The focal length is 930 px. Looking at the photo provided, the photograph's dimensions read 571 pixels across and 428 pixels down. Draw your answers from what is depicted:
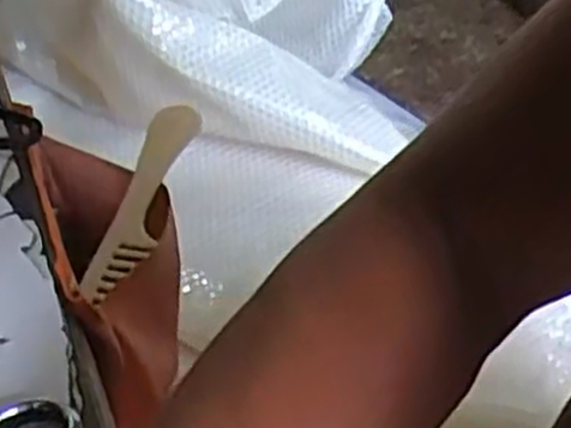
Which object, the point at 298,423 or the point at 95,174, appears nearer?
the point at 298,423

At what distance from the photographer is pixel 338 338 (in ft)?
1.035

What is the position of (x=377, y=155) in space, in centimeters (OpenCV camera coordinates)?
(10.9, -7.0, 109.6)

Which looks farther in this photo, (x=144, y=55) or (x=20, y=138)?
(x=144, y=55)

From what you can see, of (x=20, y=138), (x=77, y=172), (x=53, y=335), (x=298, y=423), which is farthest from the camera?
(x=77, y=172)

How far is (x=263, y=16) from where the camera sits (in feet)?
3.788

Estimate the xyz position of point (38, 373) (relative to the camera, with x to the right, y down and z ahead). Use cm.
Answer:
(-10.7, 6.9, 40.8)

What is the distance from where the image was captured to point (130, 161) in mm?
1152

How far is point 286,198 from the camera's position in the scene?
110.4 cm

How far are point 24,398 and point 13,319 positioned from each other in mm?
50

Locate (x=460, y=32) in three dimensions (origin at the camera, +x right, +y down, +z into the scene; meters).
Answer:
(0.380, -0.394, 2.002)

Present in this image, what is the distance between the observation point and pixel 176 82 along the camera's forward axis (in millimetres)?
1024

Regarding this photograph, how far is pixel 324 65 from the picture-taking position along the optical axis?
1205 millimetres

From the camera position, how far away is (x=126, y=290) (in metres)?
0.514

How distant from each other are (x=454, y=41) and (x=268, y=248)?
3.483ft

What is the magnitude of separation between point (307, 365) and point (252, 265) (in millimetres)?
747

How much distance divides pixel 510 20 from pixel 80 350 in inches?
70.70

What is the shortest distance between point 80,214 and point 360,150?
1.664ft

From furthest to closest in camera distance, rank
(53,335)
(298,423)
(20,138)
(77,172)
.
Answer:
1. (77,172)
2. (20,138)
3. (53,335)
4. (298,423)

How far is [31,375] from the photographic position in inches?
16.00

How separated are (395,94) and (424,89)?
0.065 meters

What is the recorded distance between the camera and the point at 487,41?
201.1 cm
